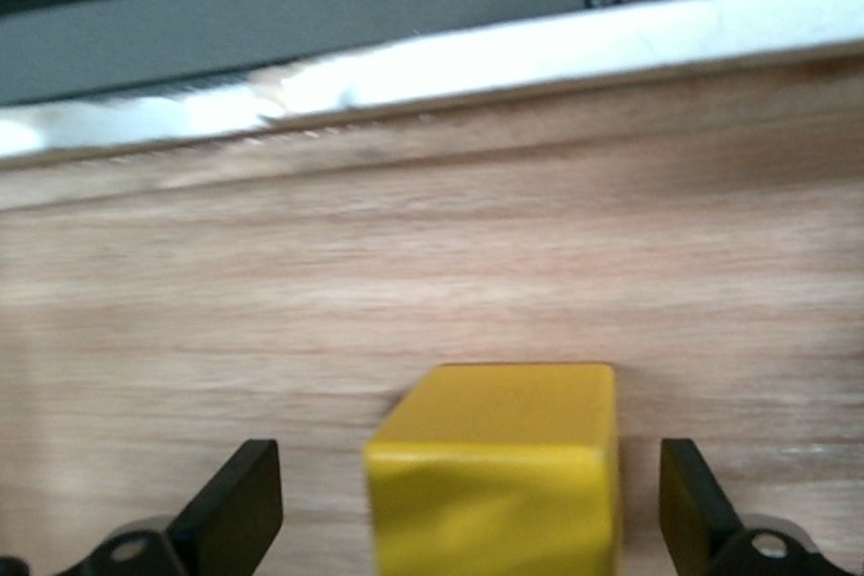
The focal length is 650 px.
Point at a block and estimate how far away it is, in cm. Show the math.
Location: (493, 464)
Edges: (370, 498), (618, 498)
Apparent size = 618 − 370 = 248 px
Actual size ≈ 4.8 cm
Distance from the camera = focal length × actual size / apparent size = 650 × 4.8 / 248 = 12.6 cm
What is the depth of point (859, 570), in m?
0.161
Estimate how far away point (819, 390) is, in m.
0.155
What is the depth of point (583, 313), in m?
0.162
